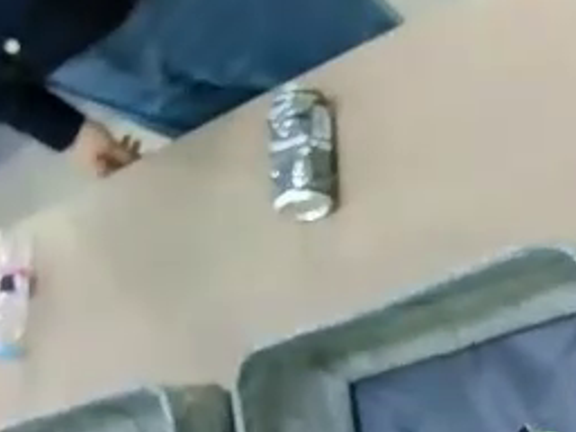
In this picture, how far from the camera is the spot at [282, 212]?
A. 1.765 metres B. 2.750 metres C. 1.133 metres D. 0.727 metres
D
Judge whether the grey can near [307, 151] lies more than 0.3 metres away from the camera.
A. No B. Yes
B
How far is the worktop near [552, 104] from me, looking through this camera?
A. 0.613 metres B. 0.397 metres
A
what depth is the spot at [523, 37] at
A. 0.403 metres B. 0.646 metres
B
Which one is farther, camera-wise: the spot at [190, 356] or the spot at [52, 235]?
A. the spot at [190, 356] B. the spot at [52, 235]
B
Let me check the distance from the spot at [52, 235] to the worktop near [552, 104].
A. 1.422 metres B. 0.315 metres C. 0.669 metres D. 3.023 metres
C
